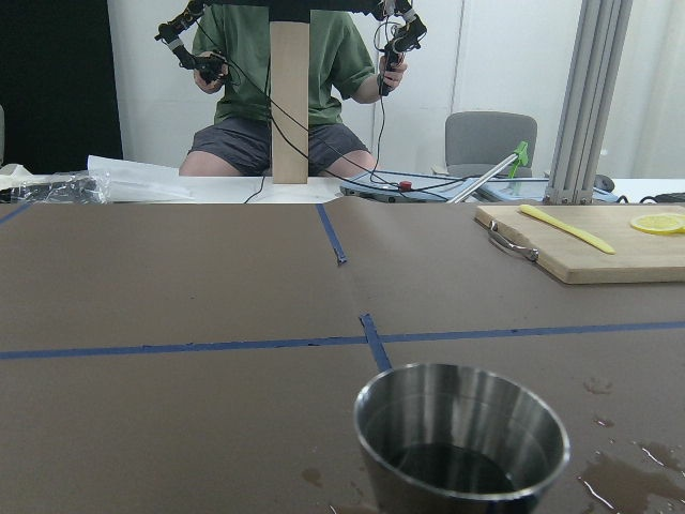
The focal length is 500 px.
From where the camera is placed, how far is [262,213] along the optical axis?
0.69 metres

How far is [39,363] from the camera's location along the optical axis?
33.3 cm

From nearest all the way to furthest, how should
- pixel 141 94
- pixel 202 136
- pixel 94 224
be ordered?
pixel 94 224 → pixel 202 136 → pixel 141 94

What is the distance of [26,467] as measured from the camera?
0.811ft

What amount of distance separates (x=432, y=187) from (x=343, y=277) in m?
0.78

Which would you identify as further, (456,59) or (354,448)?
(456,59)

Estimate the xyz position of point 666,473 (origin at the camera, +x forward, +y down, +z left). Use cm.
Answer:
(25.9, 11.2, -16.9)

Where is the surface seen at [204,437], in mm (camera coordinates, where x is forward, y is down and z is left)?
(273, 97, 76)

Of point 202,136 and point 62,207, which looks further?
point 202,136

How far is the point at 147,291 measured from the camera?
1.449 ft

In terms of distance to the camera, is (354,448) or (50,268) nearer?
(354,448)

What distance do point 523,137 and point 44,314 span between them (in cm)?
235.3

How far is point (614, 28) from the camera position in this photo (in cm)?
68.2

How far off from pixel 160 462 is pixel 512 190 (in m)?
1.13

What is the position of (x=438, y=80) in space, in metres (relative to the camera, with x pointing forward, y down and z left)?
(2.617, -0.941, -0.501)

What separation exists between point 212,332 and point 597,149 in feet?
2.10

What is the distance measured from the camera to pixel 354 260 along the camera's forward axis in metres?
0.53

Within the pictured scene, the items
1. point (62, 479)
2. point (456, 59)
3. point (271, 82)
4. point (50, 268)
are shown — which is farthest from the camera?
point (456, 59)

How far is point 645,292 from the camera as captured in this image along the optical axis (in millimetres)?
481

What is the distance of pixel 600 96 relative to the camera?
713 mm

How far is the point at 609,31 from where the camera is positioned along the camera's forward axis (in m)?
0.68

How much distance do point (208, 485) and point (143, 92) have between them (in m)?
2.46

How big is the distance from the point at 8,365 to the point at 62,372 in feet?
0.13
